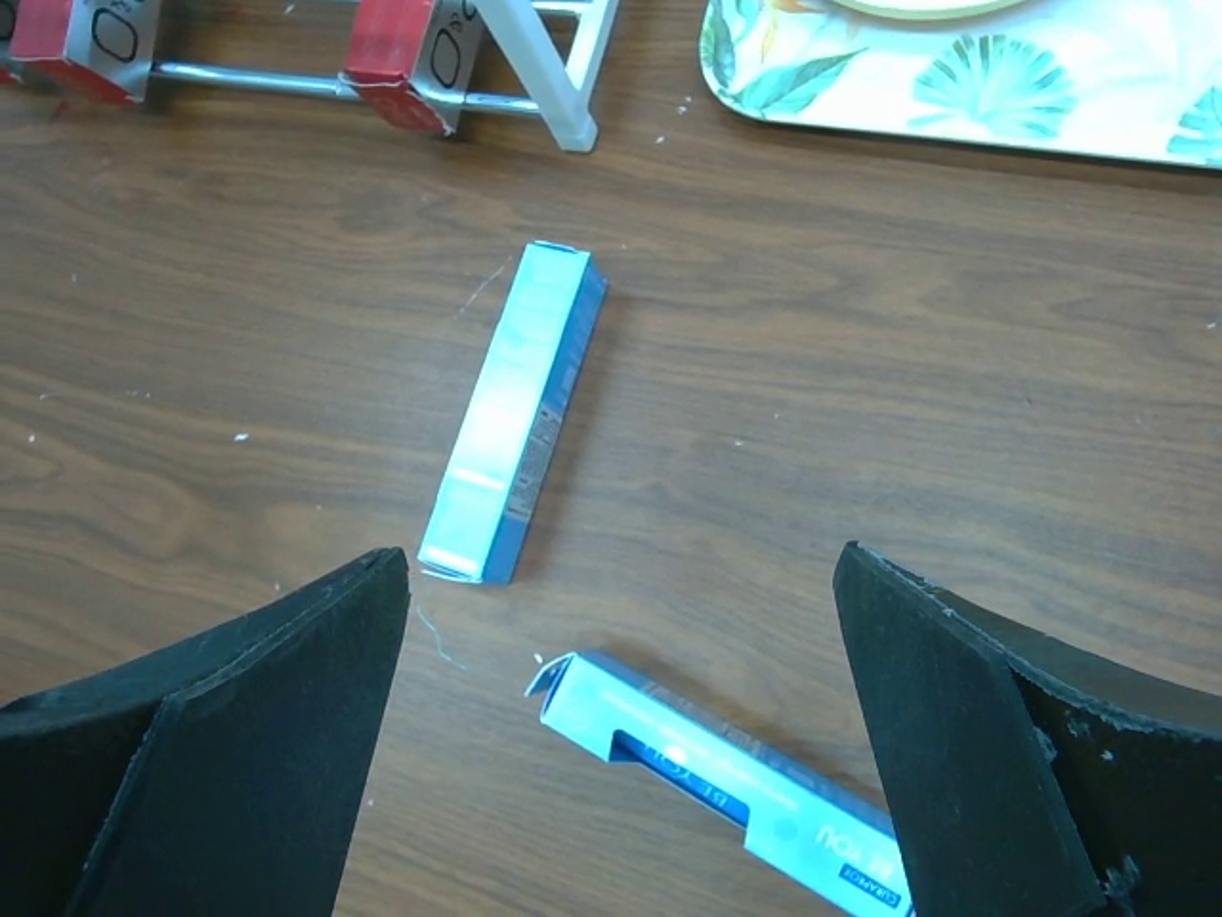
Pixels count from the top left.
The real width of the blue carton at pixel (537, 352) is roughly 4.4 cm.
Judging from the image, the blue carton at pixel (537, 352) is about 15.9 cm long.
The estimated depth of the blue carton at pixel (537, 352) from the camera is 34.3 cm.
